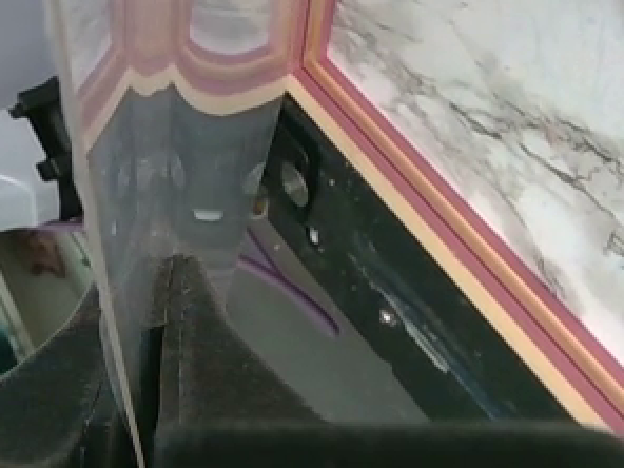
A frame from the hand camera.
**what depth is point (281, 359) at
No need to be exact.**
The camera is 70 cm from point (281, 359).

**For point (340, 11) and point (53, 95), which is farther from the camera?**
Point (53, 95), I'd say.

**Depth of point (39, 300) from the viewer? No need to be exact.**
Approximately 277 cm.

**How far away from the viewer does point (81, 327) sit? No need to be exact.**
It's about 10 cm away.

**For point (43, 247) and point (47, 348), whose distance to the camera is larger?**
The more distant is point (43, 247).

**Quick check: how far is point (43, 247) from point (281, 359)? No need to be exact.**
About 232 cm.

